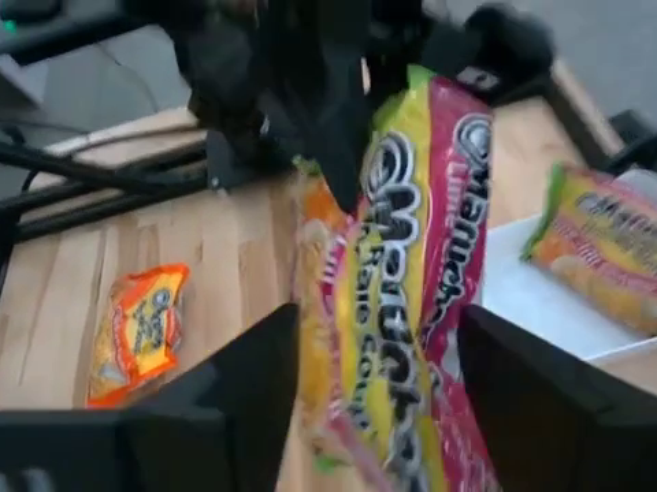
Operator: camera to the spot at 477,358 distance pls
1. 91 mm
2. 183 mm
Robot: 1
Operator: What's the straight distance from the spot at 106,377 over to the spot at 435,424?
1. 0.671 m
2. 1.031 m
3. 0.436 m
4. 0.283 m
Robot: 3
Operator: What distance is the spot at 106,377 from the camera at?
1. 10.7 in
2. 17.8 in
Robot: 2
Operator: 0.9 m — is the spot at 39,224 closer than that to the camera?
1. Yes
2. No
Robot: 1
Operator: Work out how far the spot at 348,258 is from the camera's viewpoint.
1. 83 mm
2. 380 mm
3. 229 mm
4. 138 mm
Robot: 4
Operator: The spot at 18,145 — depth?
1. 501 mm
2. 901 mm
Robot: 1
